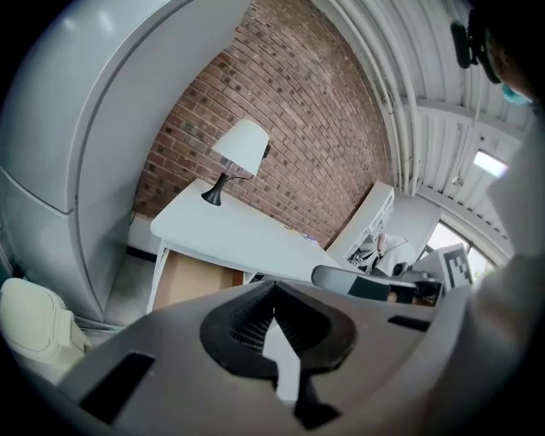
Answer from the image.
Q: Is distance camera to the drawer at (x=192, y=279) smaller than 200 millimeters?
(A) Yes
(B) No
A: B
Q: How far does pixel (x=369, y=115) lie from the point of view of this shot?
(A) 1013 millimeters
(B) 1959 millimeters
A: A
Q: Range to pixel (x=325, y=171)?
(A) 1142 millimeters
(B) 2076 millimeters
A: A
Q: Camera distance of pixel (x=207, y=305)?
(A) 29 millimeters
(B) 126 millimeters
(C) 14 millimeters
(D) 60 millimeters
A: D
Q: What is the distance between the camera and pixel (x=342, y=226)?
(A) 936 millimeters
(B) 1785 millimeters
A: B
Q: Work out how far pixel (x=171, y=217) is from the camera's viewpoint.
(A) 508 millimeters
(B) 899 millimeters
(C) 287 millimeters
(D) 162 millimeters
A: C
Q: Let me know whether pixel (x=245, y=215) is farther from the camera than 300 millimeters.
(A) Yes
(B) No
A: A
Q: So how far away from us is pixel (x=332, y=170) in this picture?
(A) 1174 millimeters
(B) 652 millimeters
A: A
